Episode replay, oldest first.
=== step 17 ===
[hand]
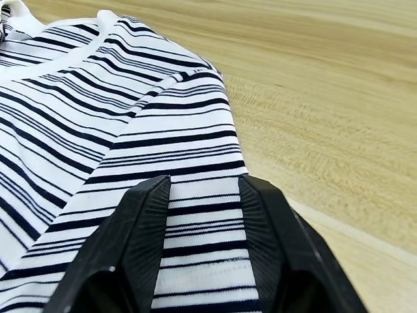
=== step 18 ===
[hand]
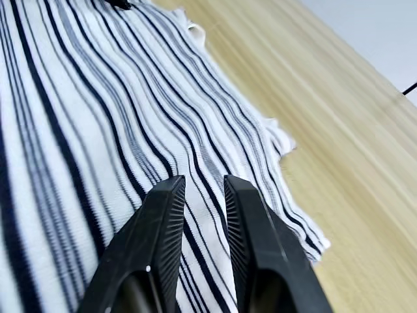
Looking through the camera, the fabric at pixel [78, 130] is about 11 centimetres away.
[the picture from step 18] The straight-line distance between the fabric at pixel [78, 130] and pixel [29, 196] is 4 centimetres.
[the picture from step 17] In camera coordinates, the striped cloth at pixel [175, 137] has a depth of 12 centimetres.
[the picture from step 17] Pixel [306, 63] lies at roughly 15 centimetres from the camera.
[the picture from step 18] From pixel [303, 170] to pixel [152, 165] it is 14 centimetres.
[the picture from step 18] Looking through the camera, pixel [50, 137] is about 10 centimetres away.
